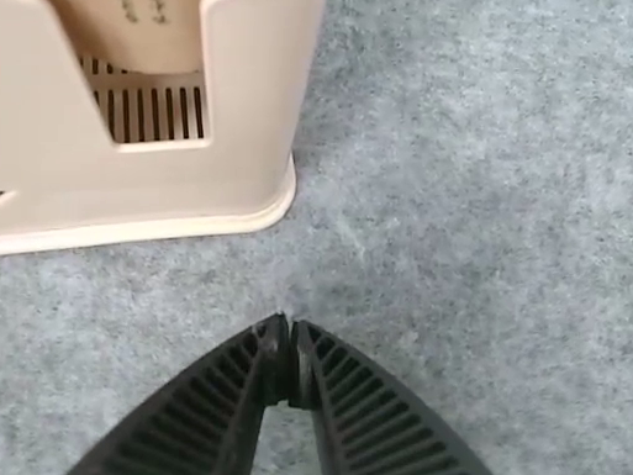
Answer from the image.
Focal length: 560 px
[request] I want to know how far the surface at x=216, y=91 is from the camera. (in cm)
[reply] 11.3 centimetres
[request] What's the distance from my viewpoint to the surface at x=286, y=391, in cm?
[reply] 12.6 centimetres
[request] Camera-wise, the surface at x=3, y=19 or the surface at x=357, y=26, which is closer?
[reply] The surface at x=3, y=19
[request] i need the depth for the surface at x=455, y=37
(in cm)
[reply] 21.8 centimetres
